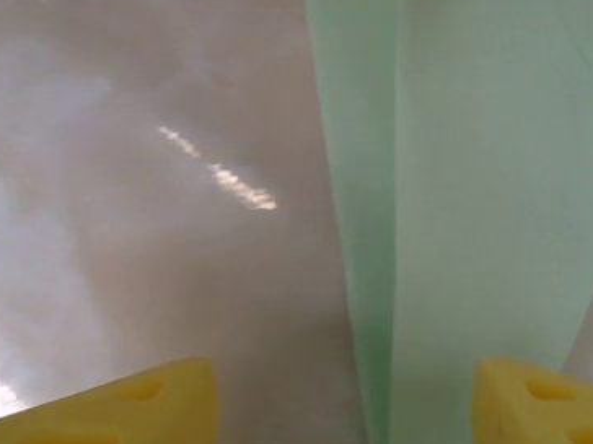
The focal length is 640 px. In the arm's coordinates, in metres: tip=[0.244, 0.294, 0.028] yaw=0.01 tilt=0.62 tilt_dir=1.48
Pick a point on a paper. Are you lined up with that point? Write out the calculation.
Paper: at (522, 111)
Spot straight below the gripper: (338, 366)
Offset right in the picture ≈ 0.034 m
Offset up in the picture ≈ 0.047 m
Picture right, in the arm's axes = (cos(yaw), sin(yaw)) = (cos(0.01), sin(0.01)) = (1.000, 0.010)
Picture up, in the arm's axes = (-sin(yaw), cos(yaw)) = (-0.010, 1.000)
Move = offset right × picture right + offset up × picture up = 0.034 × (1.000, 0.010) + 0.047 × (-0.010, 1.000) = (0.034, 0.047) m
Goal = tip + move = (0.244, 0.294) + (0.034, 0.047) = (0.278, 0.341) m
Distance to move = √(0.034² + 0.047²) = 0.058 m
Lined up (within 0.02 m)? 0.058 ≥ 0.02, so no
